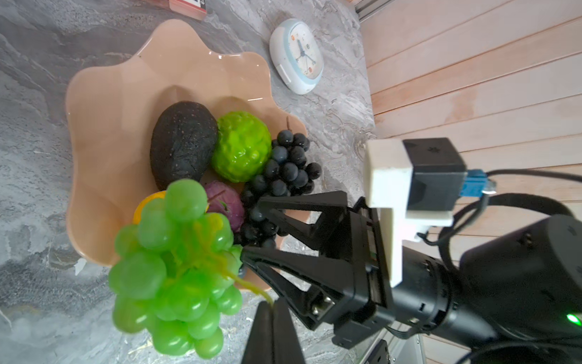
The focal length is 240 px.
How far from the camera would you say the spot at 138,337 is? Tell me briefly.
Roughly 218 mm.

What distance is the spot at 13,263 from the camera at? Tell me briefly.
Looks like 162 mm.

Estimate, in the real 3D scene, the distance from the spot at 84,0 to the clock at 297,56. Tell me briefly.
Just about 267 mm.

